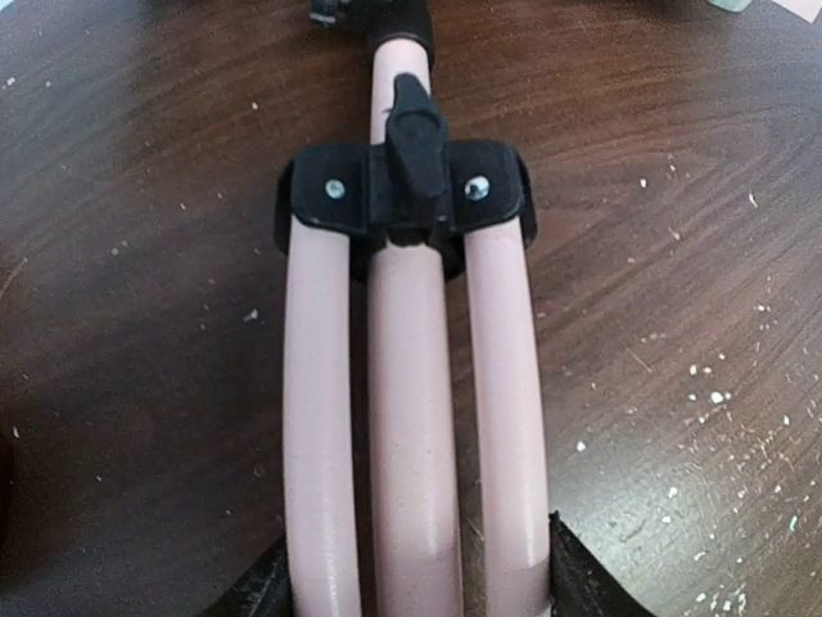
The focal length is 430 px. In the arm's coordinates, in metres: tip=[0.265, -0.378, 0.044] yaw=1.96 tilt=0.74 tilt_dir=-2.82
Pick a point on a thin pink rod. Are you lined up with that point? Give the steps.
Thin pink rod: at (321, 534)
Where the gripper would land, going straight down: (427, 541)
Gap right in the image ~ -0.020 m
Gap up in the image ~ 0.006 m
Image right, in the arm's axes = (cos(yaw), sin(yaw)) = (cos(1.96), sin(1.96)) = (-0.379, 0.925)
Image up, in the arm's axes = (-sin(yaw), cos(yaw)) = (-0.925, -0.379)
Move = gap right * image right + gap up * image up = -0.020 * (-0.379, 0.925) + 0.006 * (-0.925, -0.379) = (0.002, -0.021) m
Goal = tip + move = (0.265, -0.378) + (0.002, -0.021) = (0.267, -0.399) m
Length of the move = sqrt(0.002**2 + (-0.021)**2) = 0.021 m
Lined up (within 0.02 m)? 0.021 >= 0.02, so no
